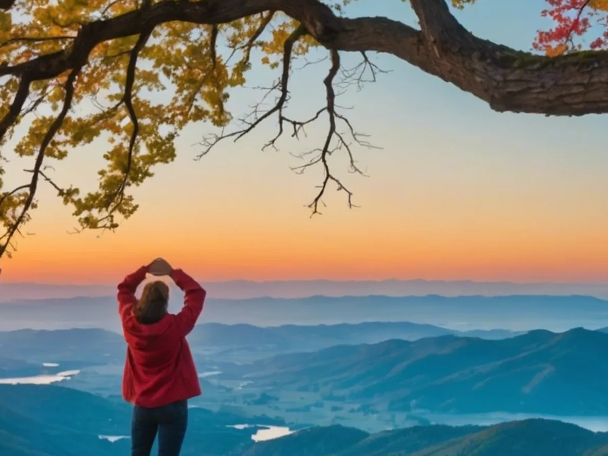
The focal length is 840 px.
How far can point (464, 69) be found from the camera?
845 cm

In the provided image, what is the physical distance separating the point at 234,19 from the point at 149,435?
5.25m

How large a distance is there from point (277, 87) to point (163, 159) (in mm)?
2099

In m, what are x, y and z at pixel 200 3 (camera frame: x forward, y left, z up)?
(10.15, 1.30, 2.78)

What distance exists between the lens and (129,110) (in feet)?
38.2

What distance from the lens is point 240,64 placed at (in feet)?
42.0

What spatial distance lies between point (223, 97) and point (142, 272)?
5.27m

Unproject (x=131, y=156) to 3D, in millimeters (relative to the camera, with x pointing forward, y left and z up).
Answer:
(11479, 2444, 1003)

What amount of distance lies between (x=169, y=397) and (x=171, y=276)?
119cm

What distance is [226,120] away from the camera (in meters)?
12.7

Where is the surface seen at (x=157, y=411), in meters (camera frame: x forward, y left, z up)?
(7.29, 1.30, -1.61)

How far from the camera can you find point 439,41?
8.62 metres

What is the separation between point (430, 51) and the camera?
885cm

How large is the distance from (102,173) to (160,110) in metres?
1.44

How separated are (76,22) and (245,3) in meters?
2.15

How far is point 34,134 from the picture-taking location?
10843mm

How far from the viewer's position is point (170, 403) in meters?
7.24

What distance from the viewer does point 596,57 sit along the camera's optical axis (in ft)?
26.4
